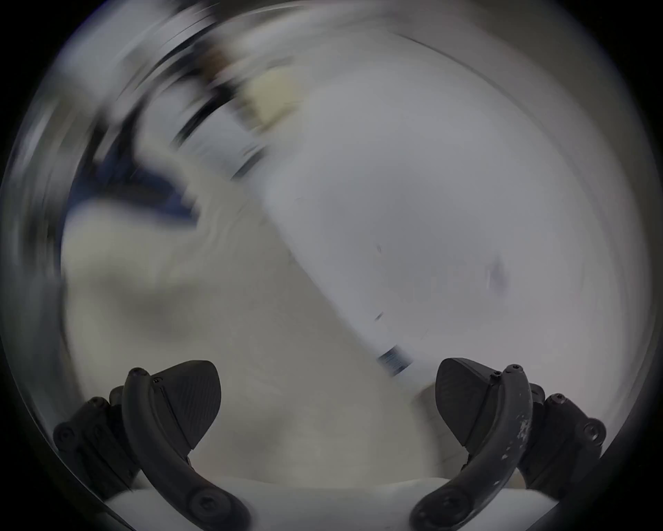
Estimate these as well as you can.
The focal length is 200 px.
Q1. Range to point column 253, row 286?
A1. 0.678 m

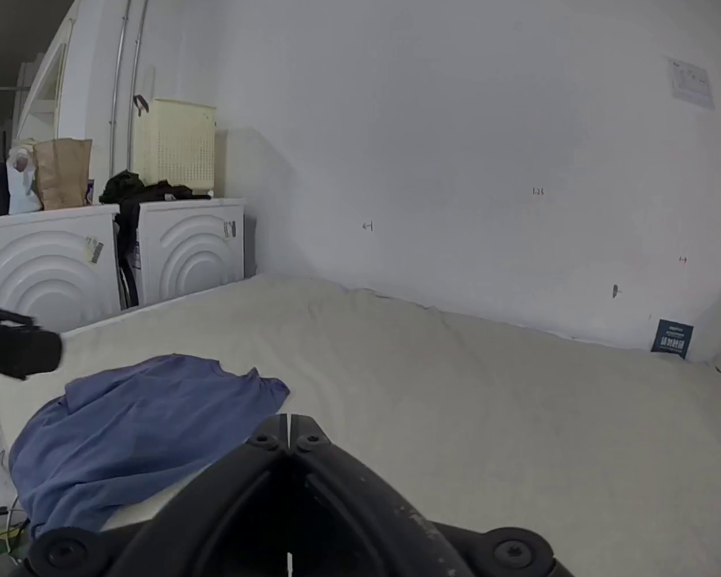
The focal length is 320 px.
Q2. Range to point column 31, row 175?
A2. 0.590 m

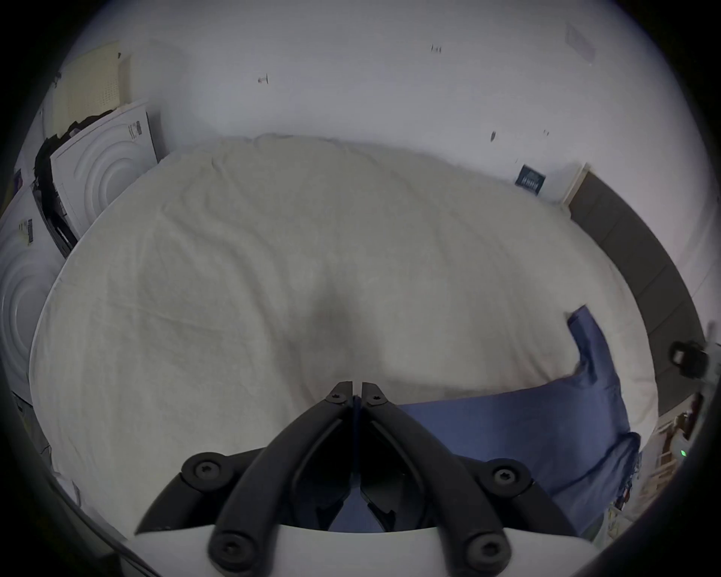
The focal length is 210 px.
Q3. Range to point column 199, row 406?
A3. 0.150 m

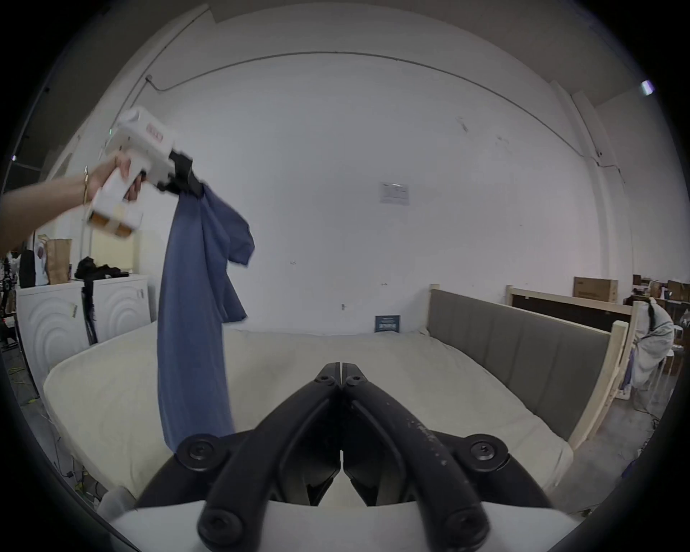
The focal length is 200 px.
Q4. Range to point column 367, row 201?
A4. 1.311 m

